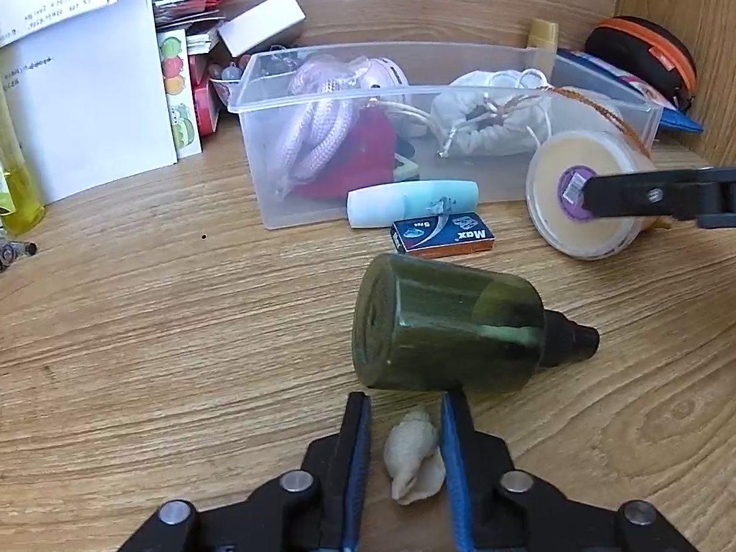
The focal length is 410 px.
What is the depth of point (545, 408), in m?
0.140
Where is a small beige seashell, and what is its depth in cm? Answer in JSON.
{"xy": [414, 463], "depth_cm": 11.4}
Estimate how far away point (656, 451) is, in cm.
12.5
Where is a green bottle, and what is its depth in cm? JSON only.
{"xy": [433, 325], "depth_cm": 10.9}
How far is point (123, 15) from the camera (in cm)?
17.9
